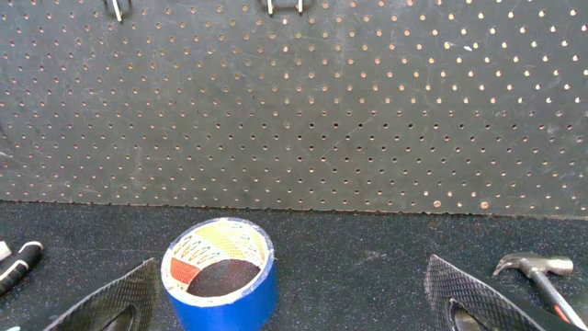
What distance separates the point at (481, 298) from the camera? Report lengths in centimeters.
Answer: It's 7.2 centimeters away.
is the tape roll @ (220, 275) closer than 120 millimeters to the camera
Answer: No.
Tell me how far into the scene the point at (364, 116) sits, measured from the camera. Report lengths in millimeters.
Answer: The depth is 309 millimeters.
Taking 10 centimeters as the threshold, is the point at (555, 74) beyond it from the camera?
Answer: Yes.
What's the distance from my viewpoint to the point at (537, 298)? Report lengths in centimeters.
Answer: The depth is 25.0 centimeters.
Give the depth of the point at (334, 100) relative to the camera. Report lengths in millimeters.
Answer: 307 millimeters or so.
